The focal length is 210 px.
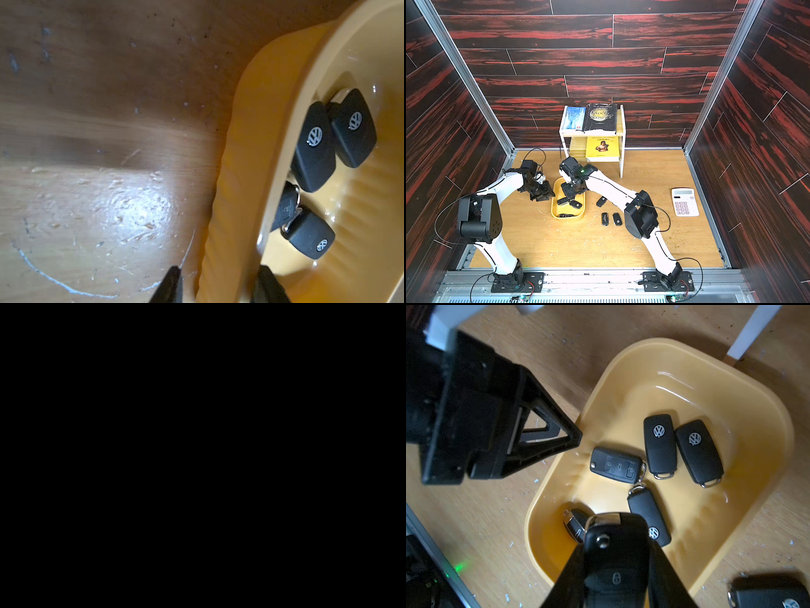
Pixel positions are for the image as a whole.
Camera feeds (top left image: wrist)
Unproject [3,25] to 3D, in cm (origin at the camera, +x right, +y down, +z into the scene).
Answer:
(-7.5, -4.5, 8.6)

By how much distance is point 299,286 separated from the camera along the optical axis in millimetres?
221

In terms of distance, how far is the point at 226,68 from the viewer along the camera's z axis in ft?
0.40

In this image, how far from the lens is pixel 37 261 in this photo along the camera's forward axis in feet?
0.40

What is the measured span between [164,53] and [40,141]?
0.07 metres

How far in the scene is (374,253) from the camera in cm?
17.3

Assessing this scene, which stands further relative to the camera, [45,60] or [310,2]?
[310,2]

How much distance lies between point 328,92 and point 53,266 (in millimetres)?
205

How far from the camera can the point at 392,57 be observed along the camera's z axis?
12.3 cm

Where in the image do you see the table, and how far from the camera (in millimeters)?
[36,194], 110 millimeters

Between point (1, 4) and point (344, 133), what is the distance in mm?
194

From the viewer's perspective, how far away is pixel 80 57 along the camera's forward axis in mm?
98

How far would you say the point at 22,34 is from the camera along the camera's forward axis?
0.09 metres

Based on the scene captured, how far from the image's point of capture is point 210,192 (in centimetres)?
14.8

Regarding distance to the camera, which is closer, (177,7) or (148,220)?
(177,7)

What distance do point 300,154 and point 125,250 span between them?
13.0cm

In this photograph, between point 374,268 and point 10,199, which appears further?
point 374,268

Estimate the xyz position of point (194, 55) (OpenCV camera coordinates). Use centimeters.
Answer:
(-0.3, -4.8, 11.4)
